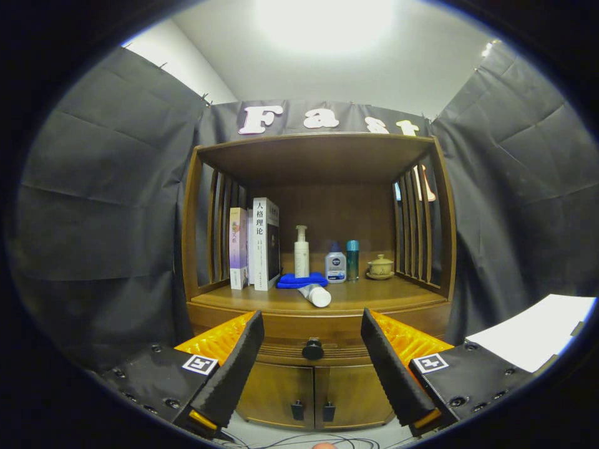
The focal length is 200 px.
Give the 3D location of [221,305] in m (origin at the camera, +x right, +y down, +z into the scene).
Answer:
(-0.161, 0.183, 0.362)

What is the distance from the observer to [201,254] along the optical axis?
82.7cm

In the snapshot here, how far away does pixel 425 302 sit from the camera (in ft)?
1.013

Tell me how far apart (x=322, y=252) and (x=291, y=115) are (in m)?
0.918

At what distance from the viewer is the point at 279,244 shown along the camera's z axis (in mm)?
702

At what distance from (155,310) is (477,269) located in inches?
61.72

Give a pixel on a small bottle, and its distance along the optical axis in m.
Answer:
[336,263], 0.563 m

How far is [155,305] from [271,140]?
91.3cm

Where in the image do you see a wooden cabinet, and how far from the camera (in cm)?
(317, 323), 31.6 cm

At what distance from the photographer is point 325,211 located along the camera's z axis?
70.1 cm

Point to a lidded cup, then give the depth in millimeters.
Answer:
(380,267), 550 millimeters

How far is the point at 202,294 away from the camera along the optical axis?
41.7 centimetres

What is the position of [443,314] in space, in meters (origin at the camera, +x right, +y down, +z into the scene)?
(0.273, 0.197, 0.282)

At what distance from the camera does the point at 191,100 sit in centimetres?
107.1

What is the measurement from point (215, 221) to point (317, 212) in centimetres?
34.0

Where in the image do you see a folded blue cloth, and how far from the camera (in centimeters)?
(301, 280), 52.6 centimeters

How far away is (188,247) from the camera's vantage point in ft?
1.296

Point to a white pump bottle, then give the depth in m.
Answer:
(301, 252), 0.589 m

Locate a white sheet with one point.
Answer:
(535, 337)

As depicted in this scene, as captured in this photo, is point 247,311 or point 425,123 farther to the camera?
point 425,123

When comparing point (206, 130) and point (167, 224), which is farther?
point (206, 130)

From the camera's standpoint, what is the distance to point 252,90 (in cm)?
157.9

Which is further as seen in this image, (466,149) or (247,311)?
(466,149)
